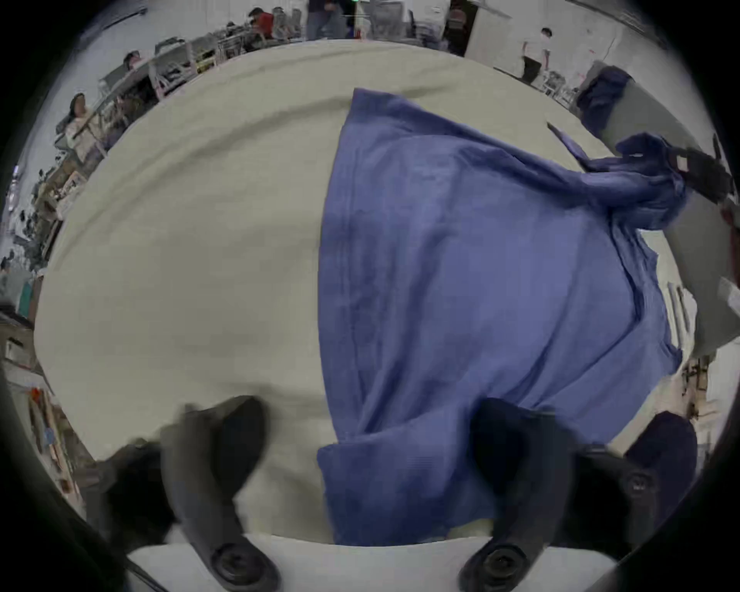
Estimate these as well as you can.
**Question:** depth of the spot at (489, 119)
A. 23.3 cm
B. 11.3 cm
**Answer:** A. 23.3 cm

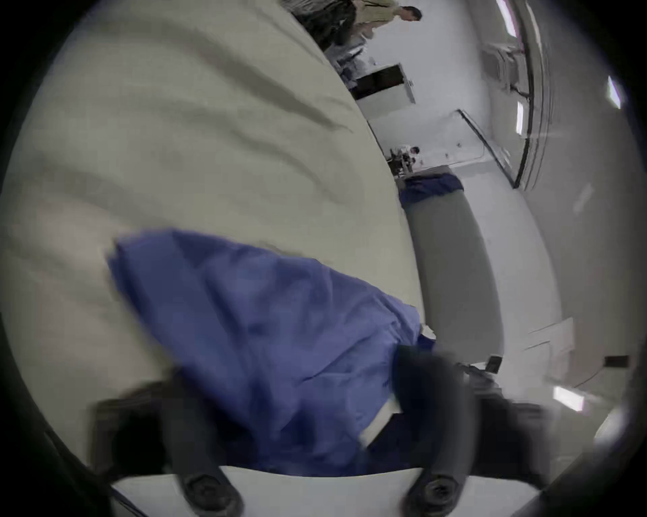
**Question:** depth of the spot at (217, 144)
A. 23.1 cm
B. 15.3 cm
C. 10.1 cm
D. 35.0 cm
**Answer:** C. 10.1 cm

